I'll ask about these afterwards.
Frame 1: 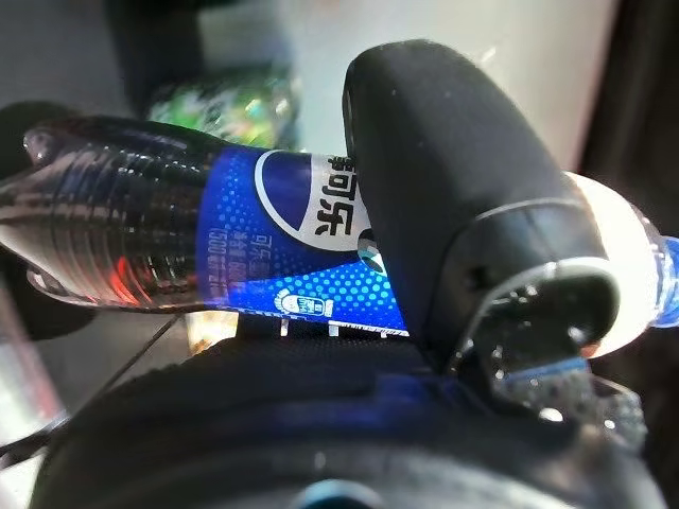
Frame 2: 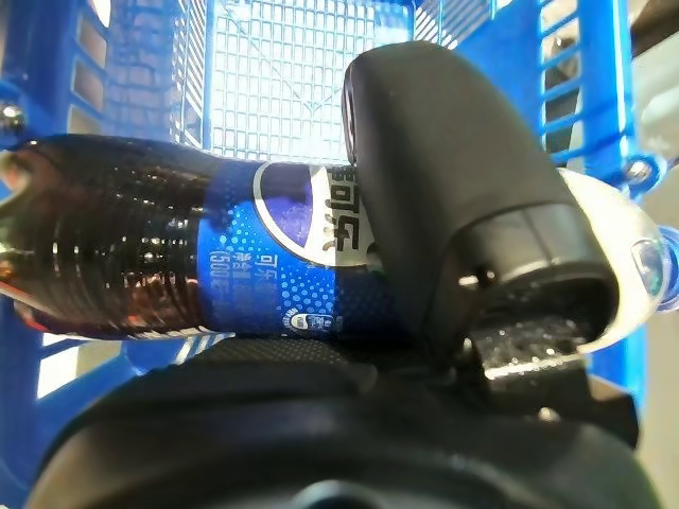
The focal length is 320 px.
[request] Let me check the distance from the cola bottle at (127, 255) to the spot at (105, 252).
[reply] 5 mm
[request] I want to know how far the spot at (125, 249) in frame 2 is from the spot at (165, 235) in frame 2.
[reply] 10 mm
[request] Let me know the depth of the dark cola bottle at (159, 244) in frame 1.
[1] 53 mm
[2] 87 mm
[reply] 2
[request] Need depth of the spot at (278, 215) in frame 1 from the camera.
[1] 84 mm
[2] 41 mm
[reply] 1
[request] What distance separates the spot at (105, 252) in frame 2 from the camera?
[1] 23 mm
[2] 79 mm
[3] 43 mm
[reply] 2
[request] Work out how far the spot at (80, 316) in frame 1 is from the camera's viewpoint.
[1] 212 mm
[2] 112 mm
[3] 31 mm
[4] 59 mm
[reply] 1
